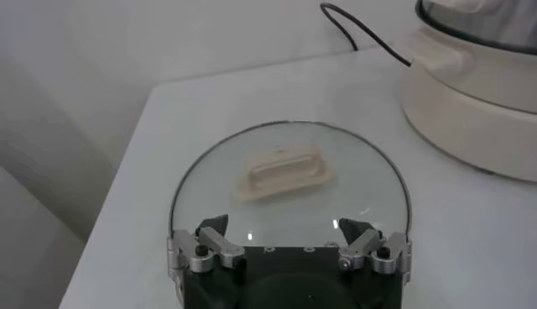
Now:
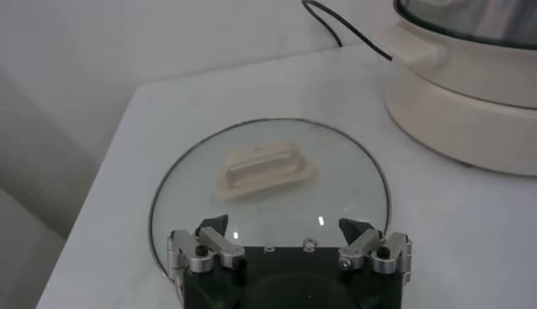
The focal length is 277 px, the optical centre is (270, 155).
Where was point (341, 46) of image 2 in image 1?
[356, 50]
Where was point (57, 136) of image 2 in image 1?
[75, 135]
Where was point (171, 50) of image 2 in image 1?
[189, 52]
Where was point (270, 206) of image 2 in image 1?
[290, 208]
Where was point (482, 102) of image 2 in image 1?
[506, 109]
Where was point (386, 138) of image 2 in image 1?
[404, 143]
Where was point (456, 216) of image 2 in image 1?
[477, 222]
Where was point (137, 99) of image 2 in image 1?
[155, 100]
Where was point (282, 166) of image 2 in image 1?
[302, 169]
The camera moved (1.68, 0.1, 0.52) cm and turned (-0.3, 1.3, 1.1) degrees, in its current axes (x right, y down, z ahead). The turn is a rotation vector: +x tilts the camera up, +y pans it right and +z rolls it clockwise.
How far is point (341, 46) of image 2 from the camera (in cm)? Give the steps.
Same point in image 1: (356, 50)
Lens distortion: small
Corrected for the turn = (356, 50) rotated by (0.3, -1.3, -1.1) degrees = (347, 47)
Shift in x = 347 - 341 = 6 px, too small to triangulate
Depth ≈ 59.9 cm
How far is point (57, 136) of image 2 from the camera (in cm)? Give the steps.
Same point in image 1: (75, 135)
Lens distortion: small
Corrected for the turn = (75, 135) rotated by (0.3, -1.3, -1.1) degrees = (65, 137)
Shift in x = 65 - 57 = 8 px, too small to triangulate
Depth ≈ 65.2 cm
